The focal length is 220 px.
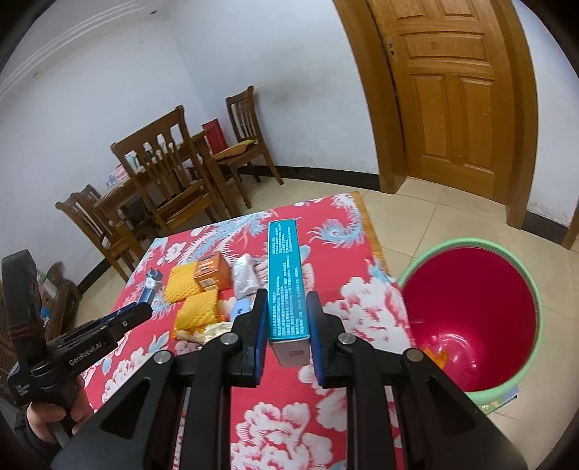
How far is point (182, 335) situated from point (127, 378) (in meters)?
0.15

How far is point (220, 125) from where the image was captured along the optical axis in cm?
214.2

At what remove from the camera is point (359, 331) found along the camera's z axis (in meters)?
0.22

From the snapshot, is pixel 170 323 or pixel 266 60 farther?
pixel 266 60

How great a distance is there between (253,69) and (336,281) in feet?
6.02

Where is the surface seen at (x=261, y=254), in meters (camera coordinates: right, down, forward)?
(-0.045, 0.025, 0.379)

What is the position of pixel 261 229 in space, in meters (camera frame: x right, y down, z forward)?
(-0.052, -0.020, 0.439)

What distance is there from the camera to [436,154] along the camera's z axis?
1.13 m

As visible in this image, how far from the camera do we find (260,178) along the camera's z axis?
223.9cm

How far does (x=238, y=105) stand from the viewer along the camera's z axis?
1668 mm

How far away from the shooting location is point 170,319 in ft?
1.04

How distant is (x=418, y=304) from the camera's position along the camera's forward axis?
0.34 meters

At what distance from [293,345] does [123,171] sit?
2.01m

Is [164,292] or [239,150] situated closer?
[164,292]

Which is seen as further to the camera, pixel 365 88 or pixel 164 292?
pixel 365 88

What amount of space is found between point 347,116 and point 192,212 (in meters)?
1.10

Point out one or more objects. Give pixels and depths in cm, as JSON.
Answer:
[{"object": "table", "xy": [290, 416], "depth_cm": 16.6}, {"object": "teal carton", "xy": [286, 282], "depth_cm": 11.7}]

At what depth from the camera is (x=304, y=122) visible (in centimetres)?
146.9
